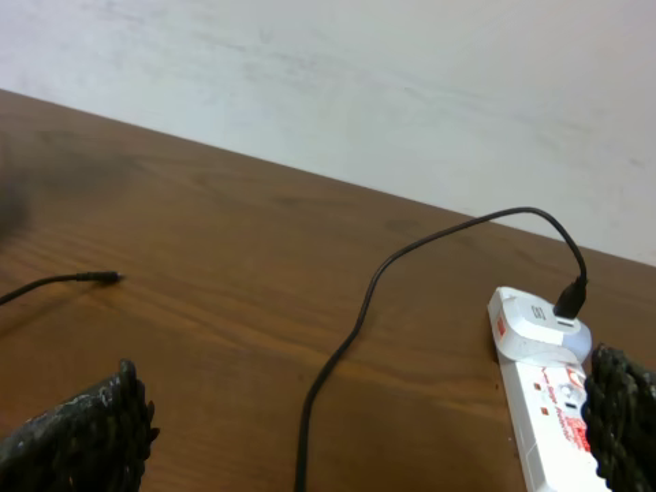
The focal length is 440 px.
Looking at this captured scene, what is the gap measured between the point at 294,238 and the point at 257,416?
21.9 centimetres

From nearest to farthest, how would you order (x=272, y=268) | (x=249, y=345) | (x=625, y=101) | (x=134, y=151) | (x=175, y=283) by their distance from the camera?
(x=249, y=345) < (x=175, y=283) < (x=272, y=268) < (x=625, y=101) < (x=134, y=151)

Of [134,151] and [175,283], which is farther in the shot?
[134,151]

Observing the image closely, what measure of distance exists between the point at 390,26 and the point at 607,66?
0.255 m

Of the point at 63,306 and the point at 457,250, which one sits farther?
the point at 457,250

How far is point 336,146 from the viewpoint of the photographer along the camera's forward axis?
595mm

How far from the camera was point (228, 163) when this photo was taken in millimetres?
598

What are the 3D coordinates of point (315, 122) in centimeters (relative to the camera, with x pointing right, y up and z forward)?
(-1.6, 16.3, 58.6)

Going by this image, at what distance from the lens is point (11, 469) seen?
6.5 centimetres

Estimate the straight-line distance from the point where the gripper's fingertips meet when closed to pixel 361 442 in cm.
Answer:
20.3

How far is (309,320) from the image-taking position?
36.5 cm

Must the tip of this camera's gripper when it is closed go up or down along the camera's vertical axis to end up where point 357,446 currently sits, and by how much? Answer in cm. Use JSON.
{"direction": "down", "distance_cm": 9.0}

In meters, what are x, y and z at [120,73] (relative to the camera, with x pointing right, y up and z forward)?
(-0.277, 0.232, 0.609)

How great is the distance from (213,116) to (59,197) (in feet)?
0.752

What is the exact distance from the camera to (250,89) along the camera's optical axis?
58.3 cm

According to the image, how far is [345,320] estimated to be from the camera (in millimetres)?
372

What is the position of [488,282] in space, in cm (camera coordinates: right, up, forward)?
(17.1, -3.8, 46.0)

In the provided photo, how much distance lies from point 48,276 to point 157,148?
0.933 ft

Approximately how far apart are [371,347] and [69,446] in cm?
28.8

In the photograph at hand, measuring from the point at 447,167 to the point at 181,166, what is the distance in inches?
13.47

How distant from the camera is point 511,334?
320mm

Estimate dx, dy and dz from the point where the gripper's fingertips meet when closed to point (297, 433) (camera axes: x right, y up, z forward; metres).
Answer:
(-0.025, -0.081, 0.180)

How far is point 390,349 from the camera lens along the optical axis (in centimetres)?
35.2

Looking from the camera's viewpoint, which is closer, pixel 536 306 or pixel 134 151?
pixel 536 306

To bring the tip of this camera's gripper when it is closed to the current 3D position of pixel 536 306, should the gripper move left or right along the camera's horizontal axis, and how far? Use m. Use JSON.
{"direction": "right", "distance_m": 0.157}

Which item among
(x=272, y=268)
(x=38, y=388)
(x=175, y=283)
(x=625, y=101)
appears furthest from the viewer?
(x=625, y=101)

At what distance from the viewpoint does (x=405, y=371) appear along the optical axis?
33.4 cm
